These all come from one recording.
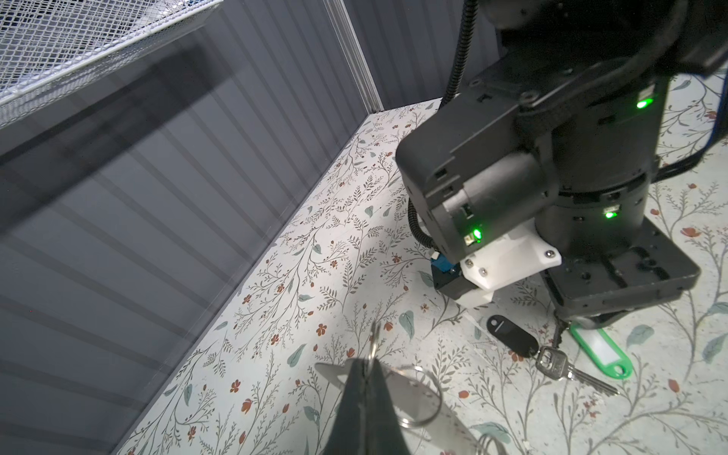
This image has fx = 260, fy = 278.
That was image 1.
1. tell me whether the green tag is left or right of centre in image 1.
right
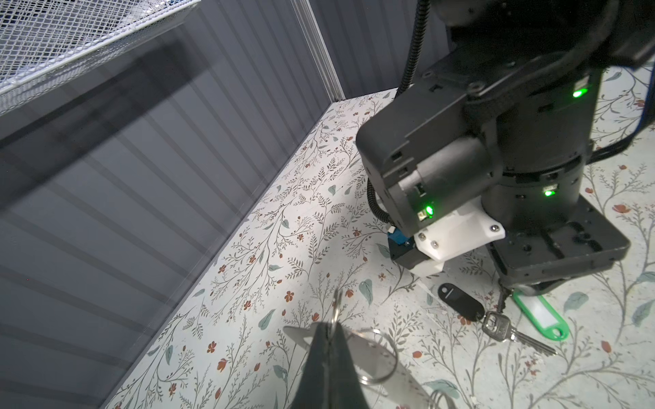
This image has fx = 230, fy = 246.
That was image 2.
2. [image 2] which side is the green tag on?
right
